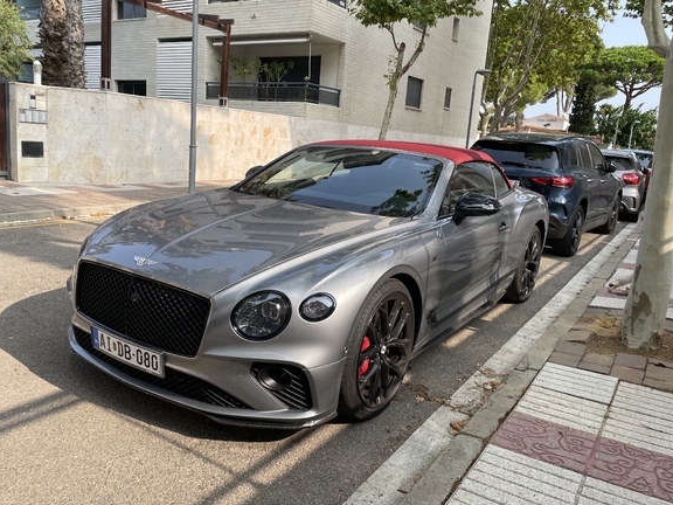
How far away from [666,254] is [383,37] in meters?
21.0

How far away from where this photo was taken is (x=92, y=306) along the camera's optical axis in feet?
10.7

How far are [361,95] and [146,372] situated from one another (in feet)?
70.0

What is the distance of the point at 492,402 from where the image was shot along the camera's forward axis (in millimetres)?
3660

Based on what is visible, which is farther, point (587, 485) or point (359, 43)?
point (359, 43)

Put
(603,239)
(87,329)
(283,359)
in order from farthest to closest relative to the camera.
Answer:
(603,239) > (87,329) > (283,359)

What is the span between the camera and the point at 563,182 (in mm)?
8277

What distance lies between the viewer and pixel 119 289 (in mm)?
3096

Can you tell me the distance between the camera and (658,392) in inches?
153

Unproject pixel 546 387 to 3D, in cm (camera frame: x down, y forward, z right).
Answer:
(87, 390, 136)

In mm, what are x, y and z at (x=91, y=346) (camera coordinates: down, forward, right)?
(522, 3305, -1358)

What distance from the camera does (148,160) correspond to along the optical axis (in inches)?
567

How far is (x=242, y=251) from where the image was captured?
10.2ft

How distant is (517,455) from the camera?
3034 mm

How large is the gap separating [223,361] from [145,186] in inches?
458

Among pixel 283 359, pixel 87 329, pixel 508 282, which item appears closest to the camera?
pixel 283 359

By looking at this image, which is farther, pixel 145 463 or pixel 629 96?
pixel 629 96

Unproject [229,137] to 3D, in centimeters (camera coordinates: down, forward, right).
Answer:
(-317, 1646, -294)

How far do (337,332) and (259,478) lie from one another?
2.50 ft

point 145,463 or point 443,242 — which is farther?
point 443,242

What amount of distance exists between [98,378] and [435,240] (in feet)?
7.34

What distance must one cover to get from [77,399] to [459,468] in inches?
81.8

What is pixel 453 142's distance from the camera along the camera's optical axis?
103ft
